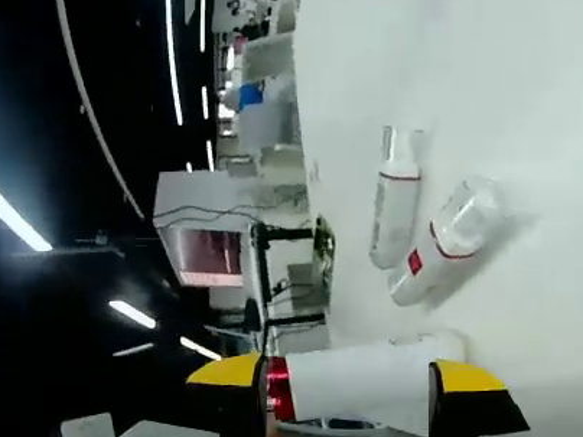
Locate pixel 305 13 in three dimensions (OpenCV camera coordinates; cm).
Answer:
(1.7, -60.8, 76.3)

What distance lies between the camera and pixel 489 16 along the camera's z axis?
0.128m

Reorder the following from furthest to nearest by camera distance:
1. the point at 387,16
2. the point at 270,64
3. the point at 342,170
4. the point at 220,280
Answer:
the point at 270,64
the point at 220,280
the point at 342,170
the point at 387,16

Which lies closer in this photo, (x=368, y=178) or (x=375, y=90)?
(x=375, y=90)

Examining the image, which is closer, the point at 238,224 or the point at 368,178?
the point at 368,178

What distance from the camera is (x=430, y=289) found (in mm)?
196

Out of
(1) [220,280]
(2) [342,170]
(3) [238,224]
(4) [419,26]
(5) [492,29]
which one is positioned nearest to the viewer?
(5) [492,29]

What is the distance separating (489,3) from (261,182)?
3771 mm

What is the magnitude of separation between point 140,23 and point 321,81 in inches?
165.43

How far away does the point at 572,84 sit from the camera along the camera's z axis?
0.275 ft

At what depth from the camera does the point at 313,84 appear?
0.625 m

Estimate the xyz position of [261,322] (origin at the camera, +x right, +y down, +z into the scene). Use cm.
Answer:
(-6.6, 21.7, 61.6)

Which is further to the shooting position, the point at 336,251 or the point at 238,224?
the point at 238,224

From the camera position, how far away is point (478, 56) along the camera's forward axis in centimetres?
14.7

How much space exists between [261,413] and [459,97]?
0.209 metres

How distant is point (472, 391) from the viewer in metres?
0.065

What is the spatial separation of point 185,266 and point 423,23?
0.844m

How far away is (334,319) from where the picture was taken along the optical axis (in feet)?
1.650

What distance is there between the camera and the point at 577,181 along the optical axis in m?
0.089

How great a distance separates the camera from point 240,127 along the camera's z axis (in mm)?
2837

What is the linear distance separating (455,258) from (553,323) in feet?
0.231

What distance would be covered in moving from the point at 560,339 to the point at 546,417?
0.047m

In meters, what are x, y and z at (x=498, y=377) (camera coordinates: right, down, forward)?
(0.119, 0.096, 0.133)
